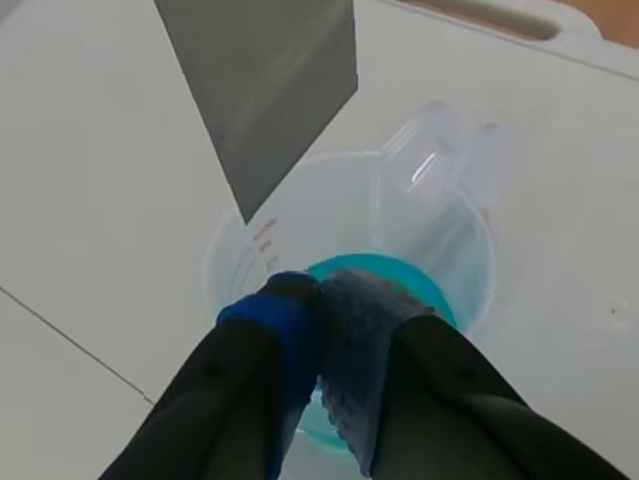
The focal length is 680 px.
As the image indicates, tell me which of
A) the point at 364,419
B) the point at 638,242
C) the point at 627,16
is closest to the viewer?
the point at 364,419

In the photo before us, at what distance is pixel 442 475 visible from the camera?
0.299 feet

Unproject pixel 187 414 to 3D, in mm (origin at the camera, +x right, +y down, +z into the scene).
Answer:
(-16, 22, 82)

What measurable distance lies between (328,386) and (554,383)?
17.2 centimetres

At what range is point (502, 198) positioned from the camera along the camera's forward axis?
32.1 centimetres

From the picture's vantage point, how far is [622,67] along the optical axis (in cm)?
34.7

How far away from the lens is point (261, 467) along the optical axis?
0.346ft

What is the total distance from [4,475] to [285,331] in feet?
0.812

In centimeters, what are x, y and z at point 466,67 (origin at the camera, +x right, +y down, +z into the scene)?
(7.6, -8.9, 36.5)

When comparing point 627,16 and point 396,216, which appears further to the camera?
point 627,16

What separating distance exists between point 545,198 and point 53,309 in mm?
244

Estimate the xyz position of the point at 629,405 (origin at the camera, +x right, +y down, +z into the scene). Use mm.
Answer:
(119, 64, 266)

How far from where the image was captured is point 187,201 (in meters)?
0.352

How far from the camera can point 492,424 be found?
0.082 metres

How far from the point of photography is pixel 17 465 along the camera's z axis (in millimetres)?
293

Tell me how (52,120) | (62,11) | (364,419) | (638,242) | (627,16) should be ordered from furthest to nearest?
(627,16) > (62,11) > (52,120) > (638,242) > (364,419)

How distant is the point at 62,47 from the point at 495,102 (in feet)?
0.896

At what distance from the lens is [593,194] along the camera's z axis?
315 mm

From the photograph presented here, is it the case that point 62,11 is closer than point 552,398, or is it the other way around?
point 552,398

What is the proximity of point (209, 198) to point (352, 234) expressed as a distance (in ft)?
0.341

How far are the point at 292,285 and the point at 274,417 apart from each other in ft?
0.092

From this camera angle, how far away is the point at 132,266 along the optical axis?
338mm

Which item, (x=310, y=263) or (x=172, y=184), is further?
(x=172, y=184)
